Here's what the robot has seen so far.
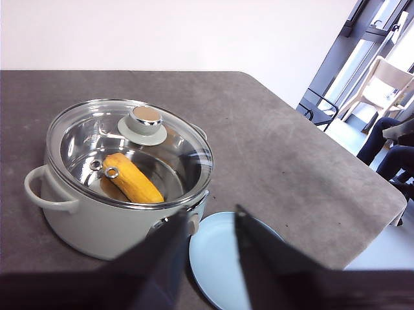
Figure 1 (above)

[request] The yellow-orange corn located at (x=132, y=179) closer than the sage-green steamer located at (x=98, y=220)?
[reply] no
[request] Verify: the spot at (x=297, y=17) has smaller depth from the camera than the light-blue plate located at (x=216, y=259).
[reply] no
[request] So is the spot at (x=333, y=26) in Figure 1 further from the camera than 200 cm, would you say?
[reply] no
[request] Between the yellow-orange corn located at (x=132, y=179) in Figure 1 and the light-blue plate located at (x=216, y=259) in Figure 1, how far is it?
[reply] That's roughly 19.1 cm.
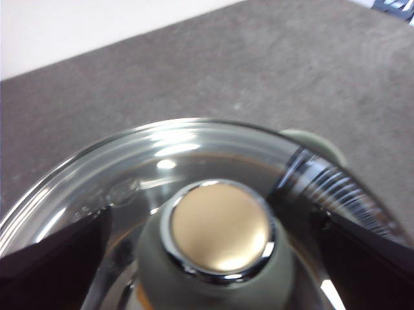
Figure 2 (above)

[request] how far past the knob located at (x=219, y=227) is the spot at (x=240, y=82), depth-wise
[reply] The spot at (x=240, y=82) is farther by 38.7 cm.
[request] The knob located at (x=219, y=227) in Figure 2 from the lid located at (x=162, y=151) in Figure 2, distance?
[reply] I get 11.6 cm.
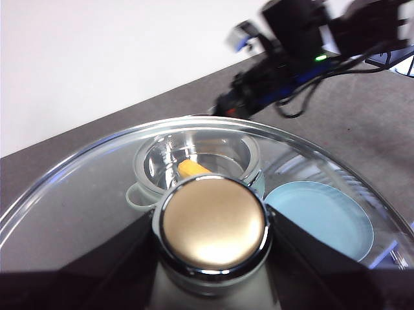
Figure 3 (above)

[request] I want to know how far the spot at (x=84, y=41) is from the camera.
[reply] Looks like 79.6 cm.
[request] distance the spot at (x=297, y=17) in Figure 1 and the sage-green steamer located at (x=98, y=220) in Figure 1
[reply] I'd say 122.1 cm.
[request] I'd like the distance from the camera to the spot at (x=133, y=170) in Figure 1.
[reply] I'd say 46.2 cm.
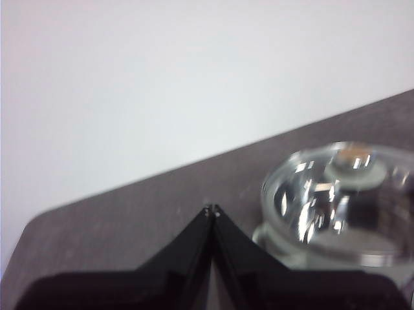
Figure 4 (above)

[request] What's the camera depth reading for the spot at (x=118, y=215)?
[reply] Around 71.7 cm.
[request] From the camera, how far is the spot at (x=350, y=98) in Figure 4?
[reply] It's 92.0 cm away.
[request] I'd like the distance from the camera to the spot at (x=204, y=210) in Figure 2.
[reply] 12.4 cm, roughly.
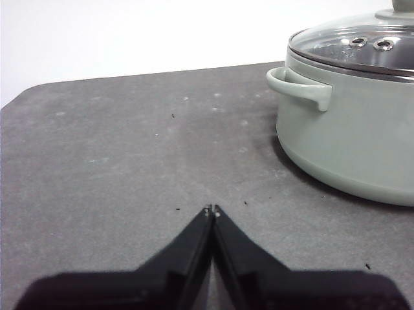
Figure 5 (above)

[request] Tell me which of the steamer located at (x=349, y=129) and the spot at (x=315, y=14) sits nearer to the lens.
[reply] The steamer located at (x=349, y=129) is closest.
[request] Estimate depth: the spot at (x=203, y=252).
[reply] The spot at (x=203, y=252) sits about 9.9 cm away.
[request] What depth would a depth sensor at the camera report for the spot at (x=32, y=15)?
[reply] Somewhere near 66.9 cm.
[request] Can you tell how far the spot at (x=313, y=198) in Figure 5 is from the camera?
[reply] The depth is 31.5 cm.
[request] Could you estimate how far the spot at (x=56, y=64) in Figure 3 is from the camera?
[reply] I'd estimate 78.6 cm.
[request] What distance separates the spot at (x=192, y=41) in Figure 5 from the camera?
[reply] Its depth is about 74.8 cm.
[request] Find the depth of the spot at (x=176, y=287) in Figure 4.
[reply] Roughly 6.2 cm.
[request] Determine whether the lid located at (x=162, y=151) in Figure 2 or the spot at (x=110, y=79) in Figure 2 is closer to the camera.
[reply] The lid located at (x=162, y=151) in Figure 2, I think.
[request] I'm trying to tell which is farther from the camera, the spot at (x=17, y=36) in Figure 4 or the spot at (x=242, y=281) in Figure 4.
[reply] The spot at (x=17, y=36) in Figure 4 is more distant.
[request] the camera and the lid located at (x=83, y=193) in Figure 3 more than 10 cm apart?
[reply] yes
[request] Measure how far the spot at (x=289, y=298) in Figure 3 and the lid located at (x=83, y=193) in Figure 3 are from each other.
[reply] Roughly 13.5 cm.
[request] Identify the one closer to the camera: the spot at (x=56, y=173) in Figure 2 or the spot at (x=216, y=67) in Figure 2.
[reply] It looks like the spot at (x=56, y=173) in Figure 2 is nearer.
